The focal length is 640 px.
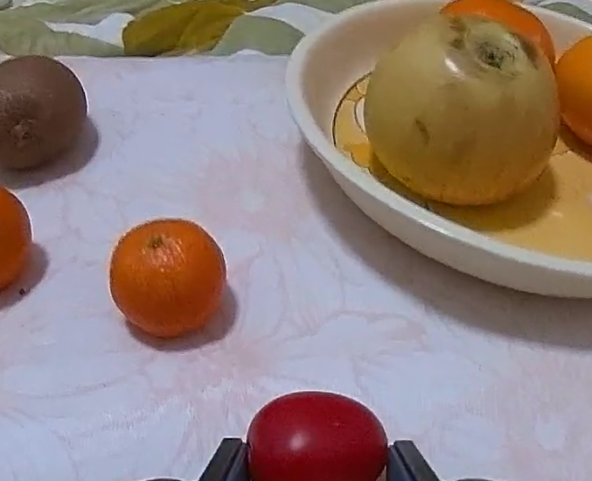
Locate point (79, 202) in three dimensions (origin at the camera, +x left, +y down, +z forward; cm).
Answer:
(8.4, -1.6, 24.6)

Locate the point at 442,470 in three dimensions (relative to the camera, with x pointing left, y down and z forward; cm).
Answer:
(-4.0, 6.3, 16.9)

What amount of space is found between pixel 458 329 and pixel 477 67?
86 mm

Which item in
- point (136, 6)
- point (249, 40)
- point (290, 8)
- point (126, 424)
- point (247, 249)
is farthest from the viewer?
point (136, 6)

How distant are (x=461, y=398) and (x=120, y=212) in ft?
0.461

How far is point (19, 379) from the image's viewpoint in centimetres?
18.7

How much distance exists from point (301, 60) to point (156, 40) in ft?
1.640

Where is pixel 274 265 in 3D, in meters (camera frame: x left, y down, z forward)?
(0.007, 0.008, 0.224)

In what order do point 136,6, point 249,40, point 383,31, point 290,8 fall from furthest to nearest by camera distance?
1. point 136,6
2. point 290,8
3. point 249,40
4. point 383,31

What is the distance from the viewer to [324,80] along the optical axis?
27.4cm

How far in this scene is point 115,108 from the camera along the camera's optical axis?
29.2cm

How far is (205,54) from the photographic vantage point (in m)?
0.650

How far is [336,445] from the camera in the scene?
0.133 metres

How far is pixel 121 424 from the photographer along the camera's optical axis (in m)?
0.177

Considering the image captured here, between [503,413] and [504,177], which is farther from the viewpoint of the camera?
[504,177]

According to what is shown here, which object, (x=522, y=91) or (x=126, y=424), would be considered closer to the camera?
(x=126, y=424)

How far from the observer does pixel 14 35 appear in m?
0.707

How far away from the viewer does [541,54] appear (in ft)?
0.709

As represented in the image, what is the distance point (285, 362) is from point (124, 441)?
0.176ft

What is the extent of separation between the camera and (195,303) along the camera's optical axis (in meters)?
0.190

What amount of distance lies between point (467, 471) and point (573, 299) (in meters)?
0.080

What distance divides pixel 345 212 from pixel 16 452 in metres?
0.143
